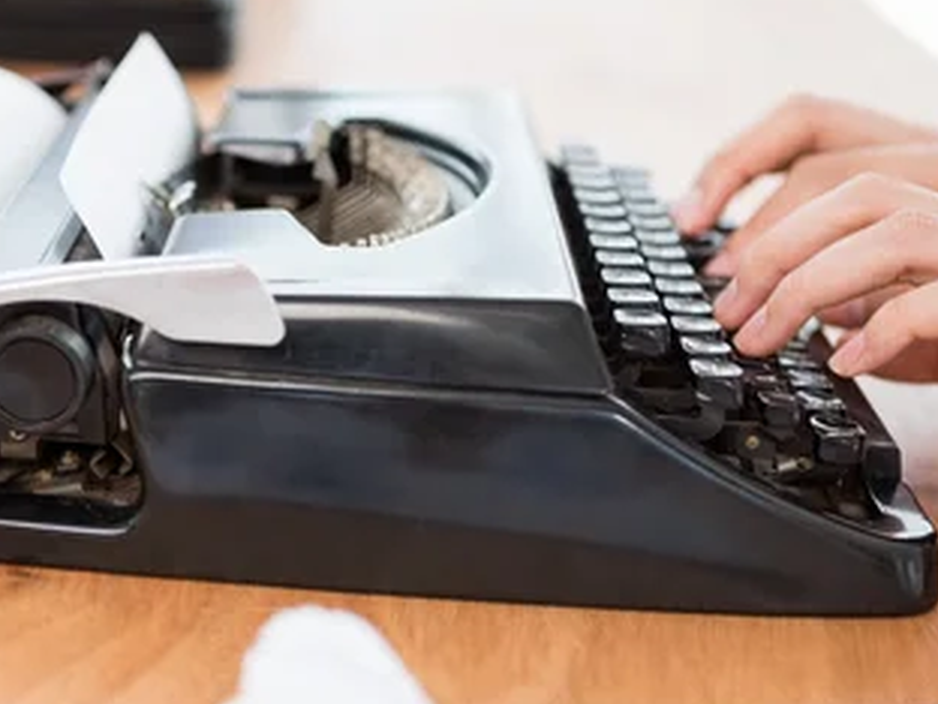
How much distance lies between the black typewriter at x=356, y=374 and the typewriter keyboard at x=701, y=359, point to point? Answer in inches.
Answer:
Somewhere around 4.1 inches.
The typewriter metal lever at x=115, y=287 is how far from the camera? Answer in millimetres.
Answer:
Maybe 765 millimetres.
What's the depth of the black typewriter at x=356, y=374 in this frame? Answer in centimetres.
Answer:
Around 77.7 centimetres.
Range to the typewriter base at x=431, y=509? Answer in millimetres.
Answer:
That's 783 millimetres.
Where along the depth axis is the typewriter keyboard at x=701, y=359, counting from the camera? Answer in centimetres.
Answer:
80.6 centimetres or so.
